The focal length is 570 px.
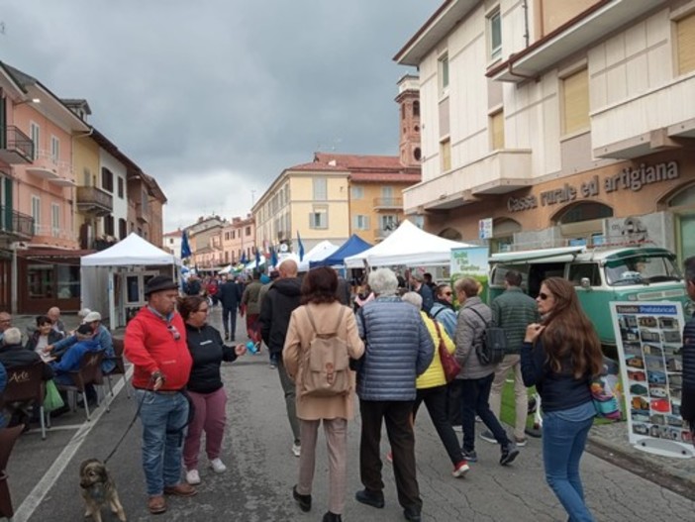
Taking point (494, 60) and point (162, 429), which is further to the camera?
point (494, 60)

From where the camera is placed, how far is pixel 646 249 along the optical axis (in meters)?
10.2

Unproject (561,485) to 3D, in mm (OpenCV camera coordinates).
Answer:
(1315, 1379, 3500)

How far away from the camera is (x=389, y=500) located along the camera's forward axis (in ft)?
14.7

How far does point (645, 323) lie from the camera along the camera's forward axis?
5.57 m

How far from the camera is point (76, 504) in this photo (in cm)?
451

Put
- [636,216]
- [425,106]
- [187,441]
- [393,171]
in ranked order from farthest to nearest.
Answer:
[393,171]
[425,106]
[636,216]
[187,441]

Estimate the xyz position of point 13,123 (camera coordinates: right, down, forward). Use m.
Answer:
(-14.05, -5.79, 23.98)

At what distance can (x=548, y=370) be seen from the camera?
348cm

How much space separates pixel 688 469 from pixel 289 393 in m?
3.71

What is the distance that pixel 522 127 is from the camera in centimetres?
1852

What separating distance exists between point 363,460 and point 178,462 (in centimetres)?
154

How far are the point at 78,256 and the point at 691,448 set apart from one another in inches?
941

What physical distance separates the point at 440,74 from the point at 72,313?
1831 centimetres

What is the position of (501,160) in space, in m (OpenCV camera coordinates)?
(4.92, -3.19, 18.22)

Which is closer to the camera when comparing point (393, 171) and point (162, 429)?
point (162, 429)

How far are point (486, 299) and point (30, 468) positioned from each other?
934 centimetres

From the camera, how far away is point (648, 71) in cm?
1359

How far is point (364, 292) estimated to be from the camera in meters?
12.7

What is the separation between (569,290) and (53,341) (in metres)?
7.40

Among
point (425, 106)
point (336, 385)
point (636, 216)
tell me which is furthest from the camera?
point (425, 106)

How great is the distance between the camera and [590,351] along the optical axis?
11.2 ft

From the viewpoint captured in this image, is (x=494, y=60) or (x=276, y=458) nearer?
(x=276, y=458)
